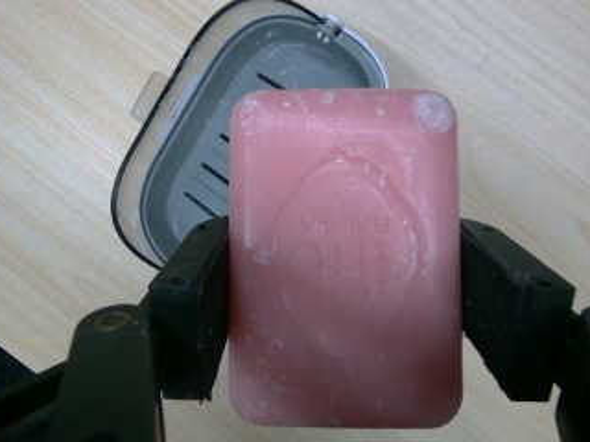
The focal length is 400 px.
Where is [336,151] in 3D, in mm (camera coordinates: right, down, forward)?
(8, -13, 76)

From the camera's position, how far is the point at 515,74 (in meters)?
0.201

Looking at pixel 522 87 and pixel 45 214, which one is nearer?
pixel 522 87

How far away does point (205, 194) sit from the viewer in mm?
194

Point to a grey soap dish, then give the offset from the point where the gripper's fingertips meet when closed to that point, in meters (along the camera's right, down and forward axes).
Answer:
(194, 157), offset (-0.061, -0.037, 0.083)

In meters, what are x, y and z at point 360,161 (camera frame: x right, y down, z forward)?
(0.012, -0.011, 0.076)

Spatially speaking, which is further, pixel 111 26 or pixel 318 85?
pixel 111 26

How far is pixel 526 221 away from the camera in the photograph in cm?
20.7

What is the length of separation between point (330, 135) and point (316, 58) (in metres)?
0.118

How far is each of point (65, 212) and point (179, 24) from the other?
125 mm

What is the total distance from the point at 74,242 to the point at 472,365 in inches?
9.37

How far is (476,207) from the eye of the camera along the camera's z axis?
209 millimetres

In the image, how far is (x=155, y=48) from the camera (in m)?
0.220

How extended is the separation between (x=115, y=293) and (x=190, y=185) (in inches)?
3.61

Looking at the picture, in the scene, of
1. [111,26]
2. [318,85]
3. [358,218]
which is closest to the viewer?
[358,218]

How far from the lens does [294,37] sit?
0.179 metres

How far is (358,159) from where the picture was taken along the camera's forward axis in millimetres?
76

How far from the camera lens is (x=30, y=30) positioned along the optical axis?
0.744ft
